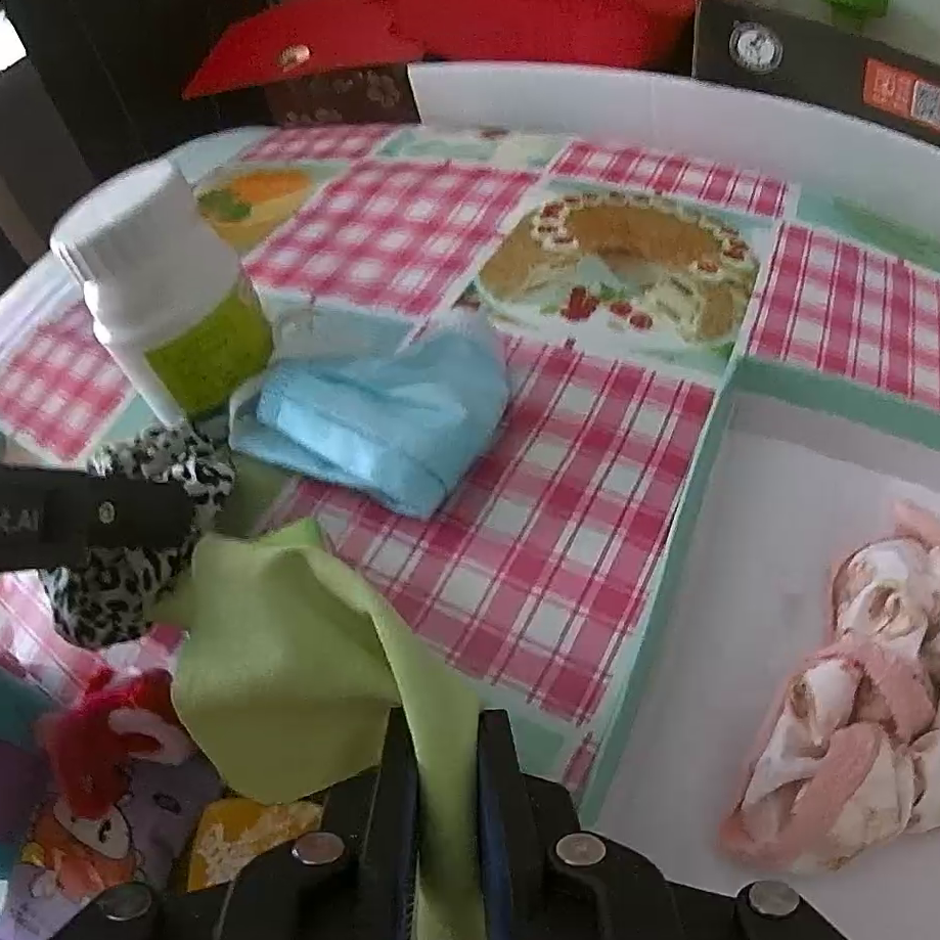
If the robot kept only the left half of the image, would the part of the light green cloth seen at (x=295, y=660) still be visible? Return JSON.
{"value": "yes"}
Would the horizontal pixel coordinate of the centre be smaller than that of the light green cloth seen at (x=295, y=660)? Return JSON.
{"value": "no"}
